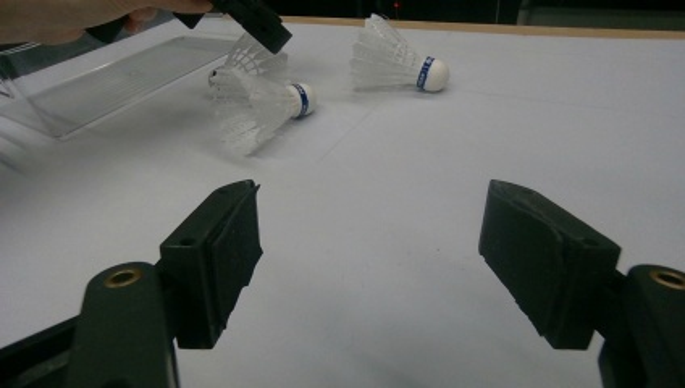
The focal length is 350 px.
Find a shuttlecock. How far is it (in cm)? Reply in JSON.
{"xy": [260, 102], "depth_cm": 25.4}
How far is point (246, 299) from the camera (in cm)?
16.3
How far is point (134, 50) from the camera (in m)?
0.508
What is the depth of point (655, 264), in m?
0.155
